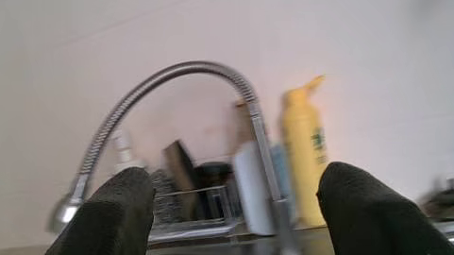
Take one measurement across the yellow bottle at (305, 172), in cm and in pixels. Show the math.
Actual size ≈ 17.9 cm
Opposite edges: (302, 88), (308, 224)
Apparent size = √((308 - 302)² + (224 - 88)²) = 136 px
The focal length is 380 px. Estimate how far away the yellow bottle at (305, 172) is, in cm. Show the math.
Distance from the camera = focal length × actual size / apparent size = 380 × 17.9 / 136 = 50.0 cm
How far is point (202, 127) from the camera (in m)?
0.61
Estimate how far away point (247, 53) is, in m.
0.56
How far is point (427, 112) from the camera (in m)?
0.49
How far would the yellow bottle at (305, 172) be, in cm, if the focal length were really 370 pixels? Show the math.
Distance from the camera = focal length × actual size / apparent size = 370 × 17.9 / 136 = 48.7 cm
